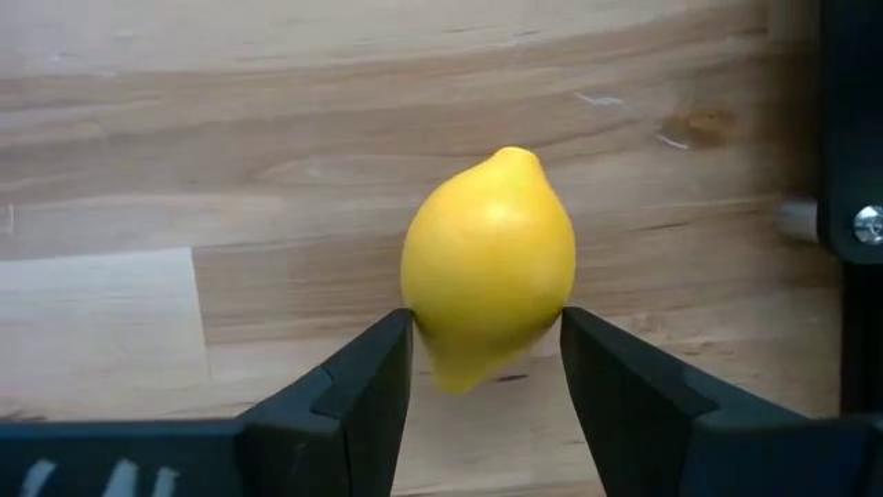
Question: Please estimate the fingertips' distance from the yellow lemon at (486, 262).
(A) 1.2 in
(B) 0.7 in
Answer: B

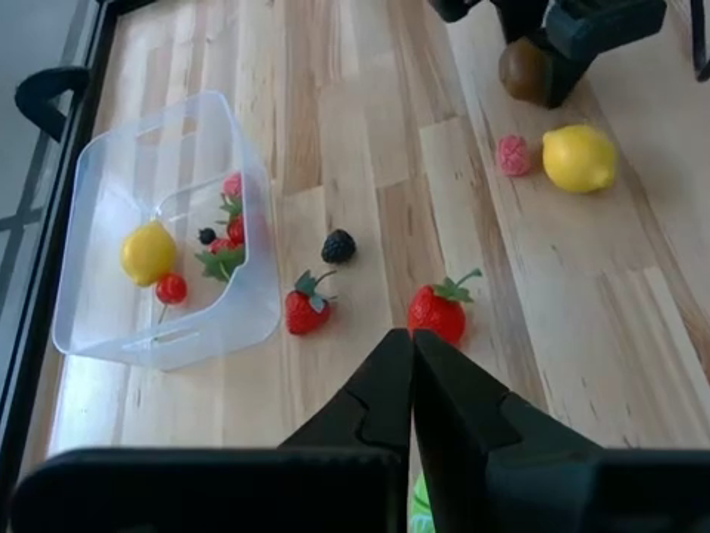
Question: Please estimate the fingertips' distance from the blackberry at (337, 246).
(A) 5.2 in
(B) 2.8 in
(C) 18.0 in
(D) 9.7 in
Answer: D

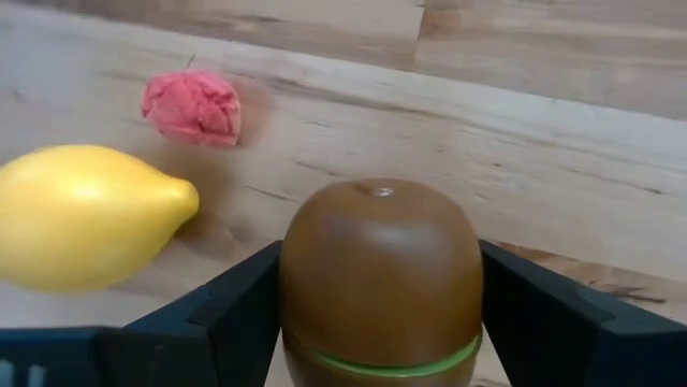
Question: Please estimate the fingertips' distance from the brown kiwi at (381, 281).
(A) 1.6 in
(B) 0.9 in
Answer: A

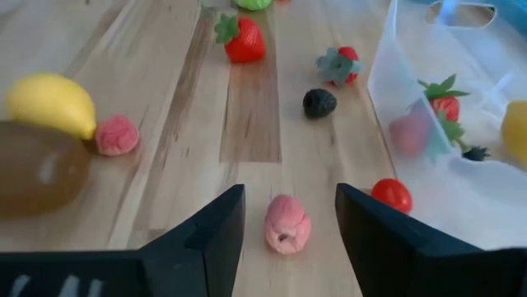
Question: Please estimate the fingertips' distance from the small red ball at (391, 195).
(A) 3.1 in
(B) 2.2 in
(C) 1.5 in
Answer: A

